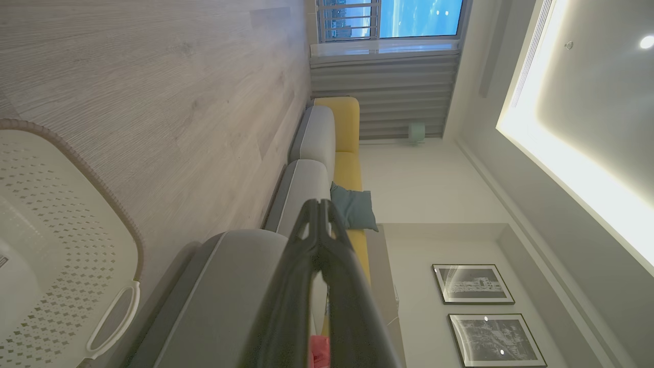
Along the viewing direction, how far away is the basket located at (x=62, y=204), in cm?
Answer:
34.9 cm
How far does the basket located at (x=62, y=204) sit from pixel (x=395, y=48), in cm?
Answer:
397.2 cm
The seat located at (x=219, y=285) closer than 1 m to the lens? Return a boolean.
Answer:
true
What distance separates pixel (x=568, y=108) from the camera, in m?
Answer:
2.443 m
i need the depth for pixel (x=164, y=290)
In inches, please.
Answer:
26.2 in
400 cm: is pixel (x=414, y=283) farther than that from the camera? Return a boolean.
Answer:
false
